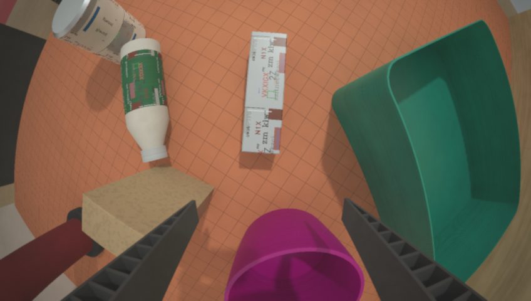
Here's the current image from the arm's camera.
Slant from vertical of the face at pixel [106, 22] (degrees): 0
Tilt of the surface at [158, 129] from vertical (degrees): 27
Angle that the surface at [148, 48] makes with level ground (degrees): 51
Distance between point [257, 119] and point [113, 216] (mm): 145
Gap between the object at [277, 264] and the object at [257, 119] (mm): 67
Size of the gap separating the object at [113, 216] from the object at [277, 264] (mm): 49
